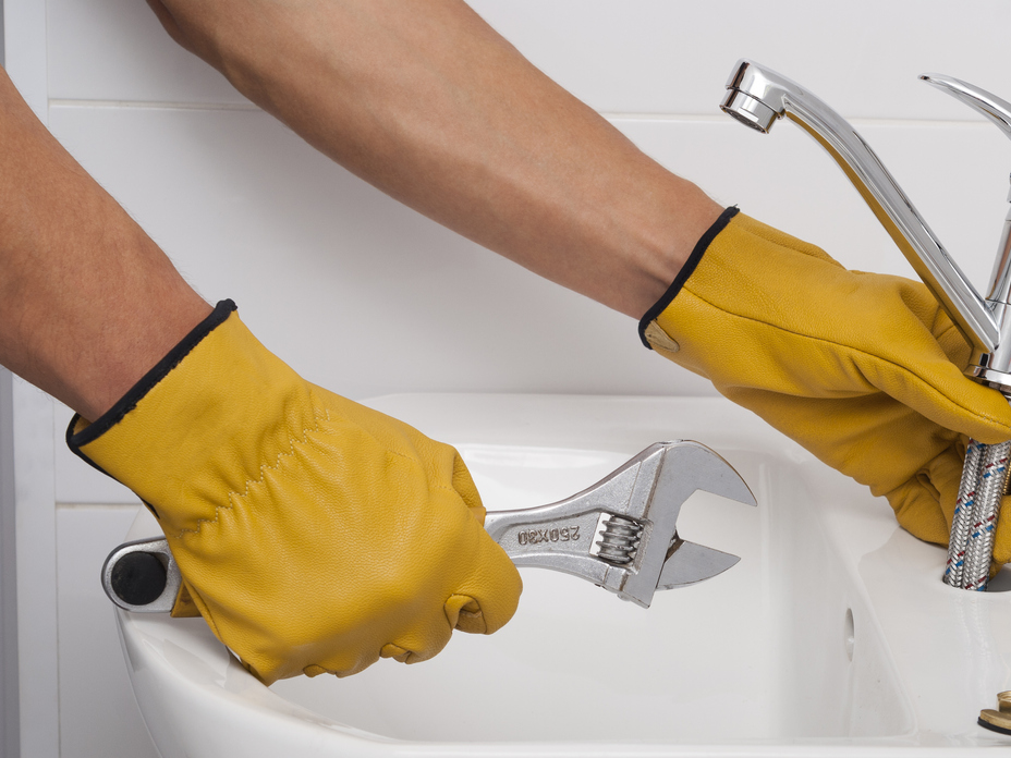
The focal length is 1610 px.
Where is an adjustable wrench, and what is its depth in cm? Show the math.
Location: (548, 534)
Opposite edges: (107, 583), (756, 501)
Apparent size = √((756 − 107)² + (583 − 501)²) = 654 px
Real size ≈ 26.4 cm
Depth = focal length × real size ÷ apparent size = 1610 × 26.4 ÷ 654 = 65.0 cm
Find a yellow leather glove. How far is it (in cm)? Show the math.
Location: (301, 511)
Opposite edges: (129, 392), (492, 630)
Apparent size = √((492 − 129)² + (630 − 392)²) = 434 px
Real size ≈ 15.9 cm
Depth = focal length × real size ÷ apparent size = 1610 × 15.9 ÷ 434 = 59.0 cm
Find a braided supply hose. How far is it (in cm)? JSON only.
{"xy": [984, 501], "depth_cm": 66.7}
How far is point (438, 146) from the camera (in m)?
0.782
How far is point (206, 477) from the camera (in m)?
0.583
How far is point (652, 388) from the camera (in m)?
0.941
